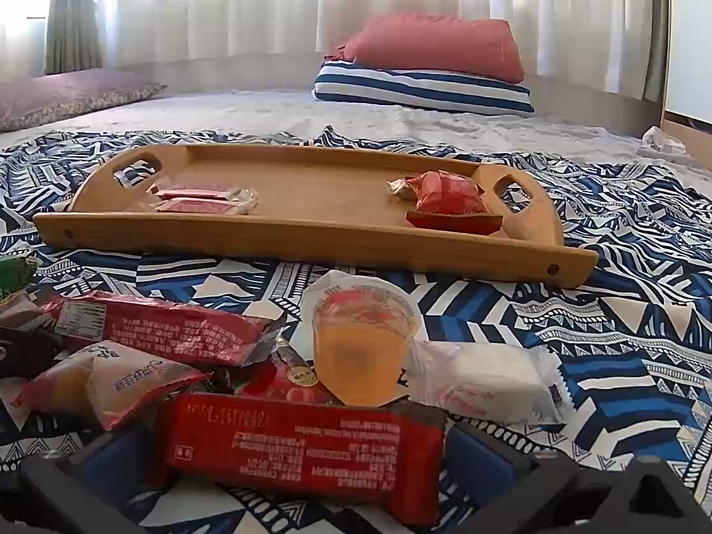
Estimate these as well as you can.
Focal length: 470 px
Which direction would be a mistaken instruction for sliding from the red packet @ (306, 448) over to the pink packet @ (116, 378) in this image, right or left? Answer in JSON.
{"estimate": "right"}
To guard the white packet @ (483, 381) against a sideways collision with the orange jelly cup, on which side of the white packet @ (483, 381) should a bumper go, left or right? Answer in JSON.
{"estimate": "left"}
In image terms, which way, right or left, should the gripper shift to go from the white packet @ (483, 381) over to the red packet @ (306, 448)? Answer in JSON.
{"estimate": "left"}
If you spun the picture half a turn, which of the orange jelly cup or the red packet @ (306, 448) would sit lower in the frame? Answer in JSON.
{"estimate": "the orange jelly cup"}
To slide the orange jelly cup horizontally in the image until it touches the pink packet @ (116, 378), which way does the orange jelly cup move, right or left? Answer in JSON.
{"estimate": "left"}
